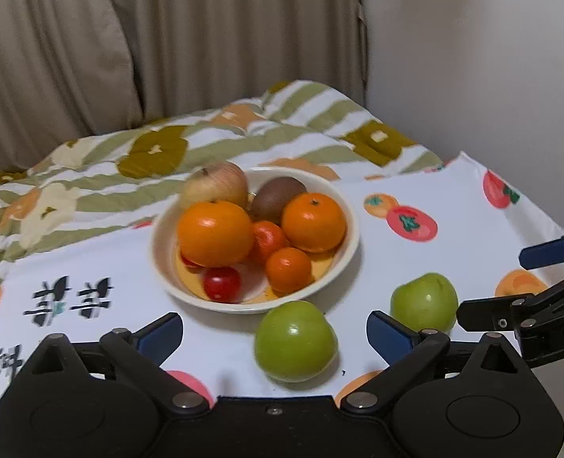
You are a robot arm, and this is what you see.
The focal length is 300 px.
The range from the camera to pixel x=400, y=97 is 108.1 cm.
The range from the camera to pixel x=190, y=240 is 21.0 cm.
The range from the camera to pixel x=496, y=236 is 28.2 cm.
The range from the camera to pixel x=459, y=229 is 29.6 cm.
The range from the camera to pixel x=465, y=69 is 69.3 cm.
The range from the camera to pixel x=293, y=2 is 101.6 cm.
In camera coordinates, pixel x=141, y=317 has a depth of 23.3 cm.
